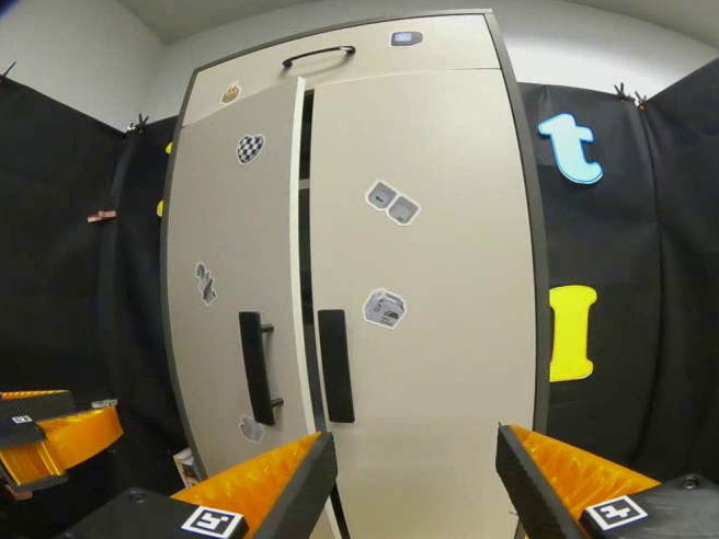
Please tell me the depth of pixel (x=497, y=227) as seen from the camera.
Pixel (x=497, y=227) sits about 358 millimetres away.
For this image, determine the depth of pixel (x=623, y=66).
1029 millimetres or so.
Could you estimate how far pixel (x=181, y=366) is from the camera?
About 431 millimetres.
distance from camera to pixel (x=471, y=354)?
Somewhere near 354 millimetres.
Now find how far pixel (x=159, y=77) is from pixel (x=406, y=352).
Roughly 1964 millimetres.
